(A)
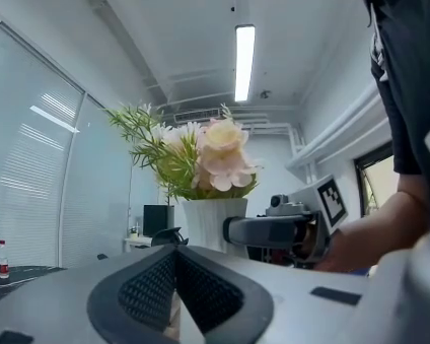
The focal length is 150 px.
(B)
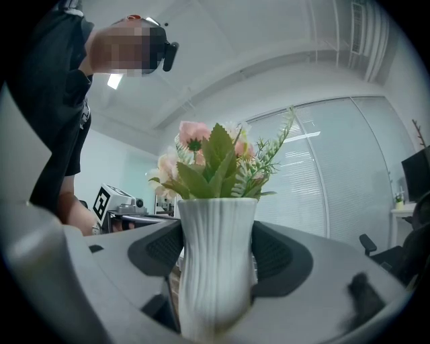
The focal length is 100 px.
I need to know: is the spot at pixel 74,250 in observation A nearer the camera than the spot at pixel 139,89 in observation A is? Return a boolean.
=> True
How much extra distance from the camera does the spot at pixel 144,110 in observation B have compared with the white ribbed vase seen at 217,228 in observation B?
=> About 2.14 meters
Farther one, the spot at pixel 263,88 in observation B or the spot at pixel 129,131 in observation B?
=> The spot at pixel 129,131 in observation B
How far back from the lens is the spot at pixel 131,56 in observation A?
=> About 1.95 meters
